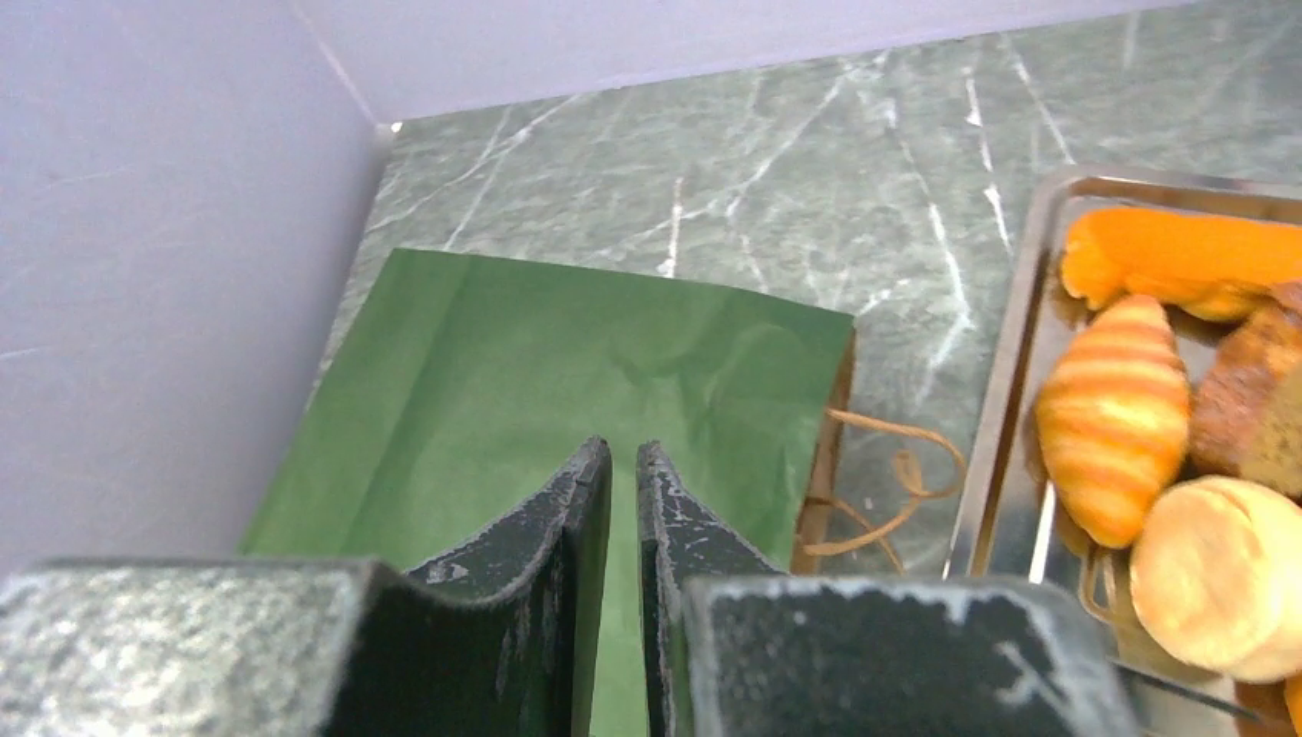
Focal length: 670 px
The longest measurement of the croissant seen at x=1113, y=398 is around 10.8 centimeters.
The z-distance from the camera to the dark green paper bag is 33.9 centimeters.
